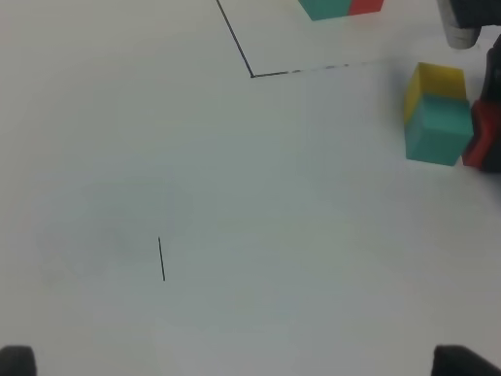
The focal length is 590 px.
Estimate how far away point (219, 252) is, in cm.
42.5
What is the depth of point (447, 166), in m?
0.491
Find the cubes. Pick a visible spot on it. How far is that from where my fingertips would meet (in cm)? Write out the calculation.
Where the fingertips would meet: at (238, 364), depth ≈ 12.4 cm
Cubes: at (438, 130), depth ≈ 46.4 cm
Ahead = object depth − fingertip depth = 46.4 − 12.4 = 34.0 cm
Right of the fingertips ≈ 16.5 cm
Down from the fingertips ≈ -10.1 cm
Straight-line distance = √(ahead² + right² + down²) = √(34.0² + 16.5² + (-10.1)²) = 39.1 cm
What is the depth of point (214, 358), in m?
0.377
